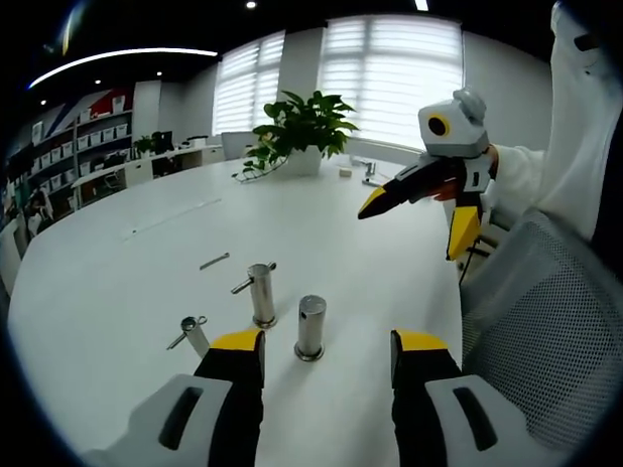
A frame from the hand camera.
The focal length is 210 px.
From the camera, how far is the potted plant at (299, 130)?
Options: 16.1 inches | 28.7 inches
28.7 inches
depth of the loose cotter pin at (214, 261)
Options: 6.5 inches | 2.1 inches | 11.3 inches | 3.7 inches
11.3 inches
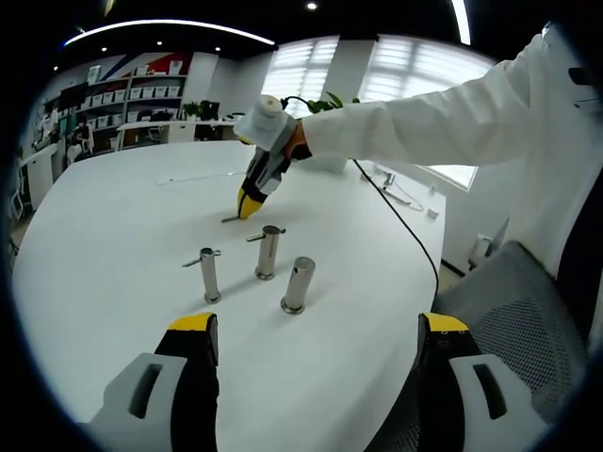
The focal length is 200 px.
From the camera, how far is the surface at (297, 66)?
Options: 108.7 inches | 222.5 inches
108.7 inches
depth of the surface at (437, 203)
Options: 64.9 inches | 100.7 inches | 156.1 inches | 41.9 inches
41.9 inches
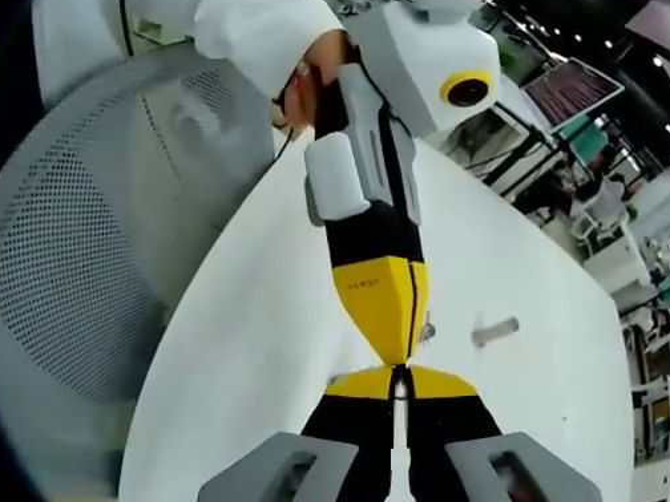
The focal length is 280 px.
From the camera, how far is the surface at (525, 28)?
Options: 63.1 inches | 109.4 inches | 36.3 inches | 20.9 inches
109.4 inches
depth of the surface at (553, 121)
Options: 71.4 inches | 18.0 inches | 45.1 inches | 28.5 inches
18.0 inches
